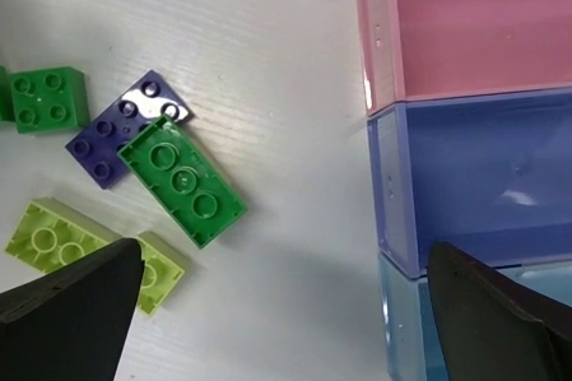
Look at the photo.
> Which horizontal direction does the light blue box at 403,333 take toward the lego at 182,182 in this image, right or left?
Left.
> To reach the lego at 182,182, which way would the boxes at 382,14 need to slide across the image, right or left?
Left.
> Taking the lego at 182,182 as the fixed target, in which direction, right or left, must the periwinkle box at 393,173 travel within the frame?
Left.
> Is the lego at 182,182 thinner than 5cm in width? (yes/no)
Yes.
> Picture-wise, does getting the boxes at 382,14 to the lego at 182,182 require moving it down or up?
Down.
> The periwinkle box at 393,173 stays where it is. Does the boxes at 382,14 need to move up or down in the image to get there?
Down.
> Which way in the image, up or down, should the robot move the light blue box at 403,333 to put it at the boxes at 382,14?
Up.
